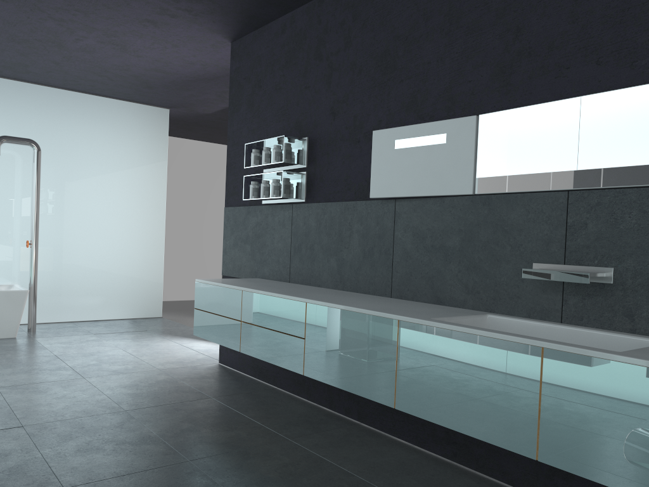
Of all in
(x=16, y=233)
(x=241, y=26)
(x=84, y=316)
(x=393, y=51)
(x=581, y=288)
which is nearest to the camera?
(x=581, y=288)

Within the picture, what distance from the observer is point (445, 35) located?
159 inches

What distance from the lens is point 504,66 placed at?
144 inches

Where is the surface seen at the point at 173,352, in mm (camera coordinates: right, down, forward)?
(-1946, 1242, 7235)

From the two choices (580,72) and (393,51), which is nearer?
(580,72)

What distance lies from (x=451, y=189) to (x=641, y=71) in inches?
52.3

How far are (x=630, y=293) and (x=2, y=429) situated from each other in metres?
4.36

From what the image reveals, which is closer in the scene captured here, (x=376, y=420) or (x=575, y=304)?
(x=575, y=304)

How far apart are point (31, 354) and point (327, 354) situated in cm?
459

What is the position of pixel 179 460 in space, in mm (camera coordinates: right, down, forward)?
(-971, 1369, 3768)

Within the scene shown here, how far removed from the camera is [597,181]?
313 cm

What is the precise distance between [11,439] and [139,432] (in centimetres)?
88

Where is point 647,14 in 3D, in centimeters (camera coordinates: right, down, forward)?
(171, -127, 297)

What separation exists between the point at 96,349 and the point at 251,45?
13.9 feet

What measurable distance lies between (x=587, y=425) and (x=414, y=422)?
1916mm

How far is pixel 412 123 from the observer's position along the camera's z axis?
429 cm

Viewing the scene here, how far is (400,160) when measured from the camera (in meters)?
4.24

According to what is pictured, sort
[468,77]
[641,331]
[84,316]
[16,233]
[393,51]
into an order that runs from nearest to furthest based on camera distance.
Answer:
[641,331] < [468,77] < [393,51] < [16,233] < [84,316]

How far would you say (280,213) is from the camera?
18.6ft

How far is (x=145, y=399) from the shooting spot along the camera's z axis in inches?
201

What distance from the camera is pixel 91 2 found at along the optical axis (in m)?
5.61

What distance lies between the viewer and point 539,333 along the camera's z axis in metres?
3.31

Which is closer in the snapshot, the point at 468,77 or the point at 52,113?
the point at 468,77
